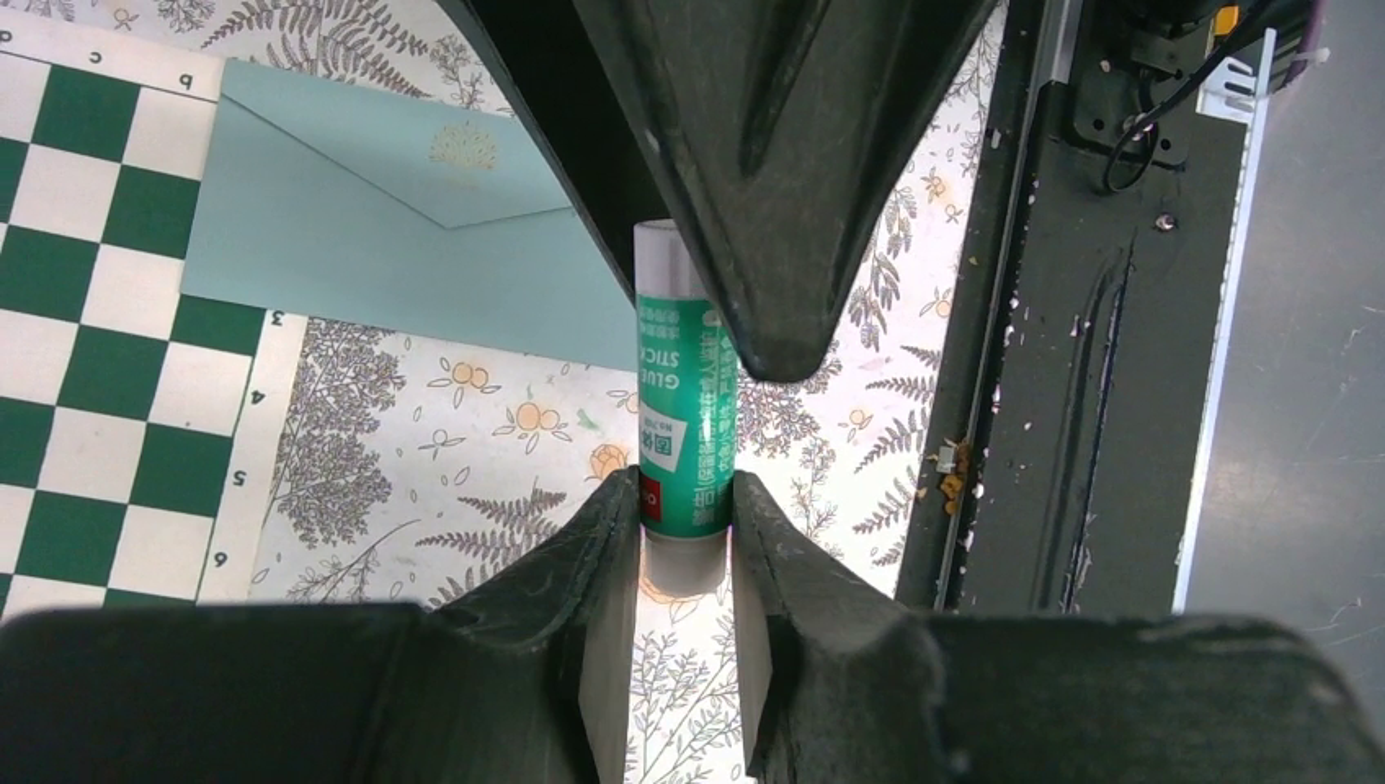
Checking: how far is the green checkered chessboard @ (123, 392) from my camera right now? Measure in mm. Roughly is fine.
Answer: The depth is 308 millimetres.
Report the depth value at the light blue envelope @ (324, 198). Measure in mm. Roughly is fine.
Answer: That's 321 millimetres.
